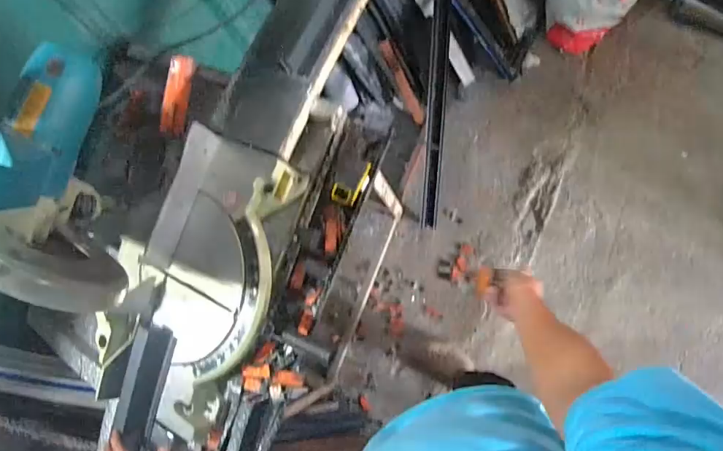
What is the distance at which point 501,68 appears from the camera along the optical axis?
4.673ft

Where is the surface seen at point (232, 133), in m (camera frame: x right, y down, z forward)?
(-0.199, -0.138, 0.660)

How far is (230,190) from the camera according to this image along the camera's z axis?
0.647 meters

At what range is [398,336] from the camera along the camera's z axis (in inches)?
55.28

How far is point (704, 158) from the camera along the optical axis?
1274 millimetres

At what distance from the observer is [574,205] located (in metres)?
1.377

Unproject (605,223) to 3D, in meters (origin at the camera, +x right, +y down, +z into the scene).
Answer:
(0.805, 0.008, 1.336)

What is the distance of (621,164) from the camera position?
53.34 inches

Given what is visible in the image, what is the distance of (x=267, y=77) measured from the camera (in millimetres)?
659

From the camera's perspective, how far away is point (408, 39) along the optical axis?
1.279 meters

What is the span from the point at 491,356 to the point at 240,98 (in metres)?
1.060

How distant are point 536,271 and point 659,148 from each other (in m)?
0.643

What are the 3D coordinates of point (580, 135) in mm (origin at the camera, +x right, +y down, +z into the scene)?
(763, -305, 1410)

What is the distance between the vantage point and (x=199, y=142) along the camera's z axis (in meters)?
0.617
